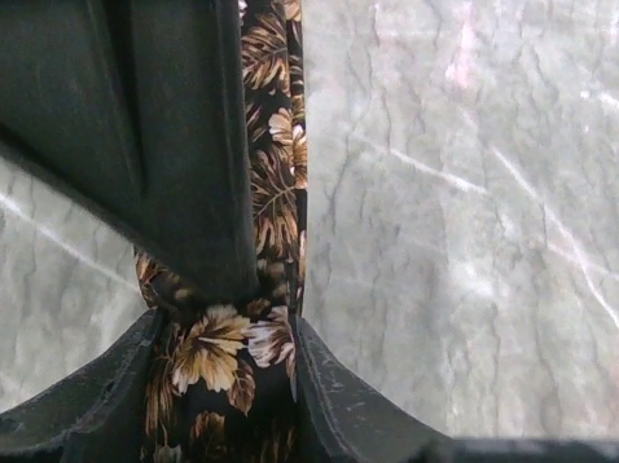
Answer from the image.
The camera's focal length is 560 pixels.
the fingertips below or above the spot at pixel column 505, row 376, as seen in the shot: above
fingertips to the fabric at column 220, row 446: 43 millimetres
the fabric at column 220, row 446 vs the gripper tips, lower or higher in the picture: lower
